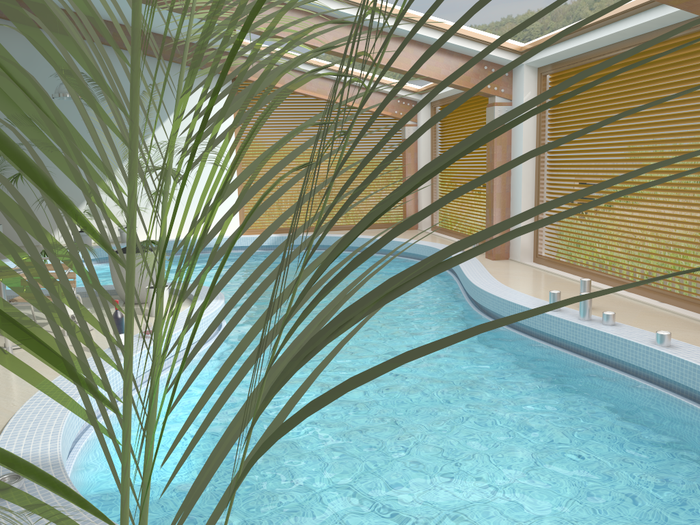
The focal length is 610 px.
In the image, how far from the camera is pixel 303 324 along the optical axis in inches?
287

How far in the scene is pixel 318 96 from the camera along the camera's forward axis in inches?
548

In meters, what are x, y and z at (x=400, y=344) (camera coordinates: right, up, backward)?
(0.53, -0.86, -6.36)

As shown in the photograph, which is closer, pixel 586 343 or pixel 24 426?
pixel 24 426

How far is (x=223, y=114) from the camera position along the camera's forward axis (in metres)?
0.37

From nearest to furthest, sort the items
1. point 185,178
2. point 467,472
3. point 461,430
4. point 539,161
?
point 185,178, point 467,472, point 461,430, point 539,161

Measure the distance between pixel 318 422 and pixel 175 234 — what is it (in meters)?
10.5

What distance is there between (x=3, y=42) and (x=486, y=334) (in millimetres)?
12040

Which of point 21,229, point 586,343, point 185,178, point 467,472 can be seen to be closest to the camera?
point 185,178

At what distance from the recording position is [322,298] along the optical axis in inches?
12.4

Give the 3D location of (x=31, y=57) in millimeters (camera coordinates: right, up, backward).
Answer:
(-6811, 4387, -12947)

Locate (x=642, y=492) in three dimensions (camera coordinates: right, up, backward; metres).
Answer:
(1.66, -1.31, -3.45)

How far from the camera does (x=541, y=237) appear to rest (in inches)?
376

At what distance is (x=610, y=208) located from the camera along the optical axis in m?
8.04

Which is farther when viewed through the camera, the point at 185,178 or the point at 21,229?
the point at 21,229

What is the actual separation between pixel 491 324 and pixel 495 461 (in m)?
3.93

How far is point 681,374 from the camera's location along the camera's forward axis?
15.5ft

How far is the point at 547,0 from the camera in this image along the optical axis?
17.3 m

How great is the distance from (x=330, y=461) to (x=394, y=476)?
0.44 meters

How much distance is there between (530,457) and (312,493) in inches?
56.1

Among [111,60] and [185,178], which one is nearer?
[185,178]

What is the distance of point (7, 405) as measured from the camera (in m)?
4.31

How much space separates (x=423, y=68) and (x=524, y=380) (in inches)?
224
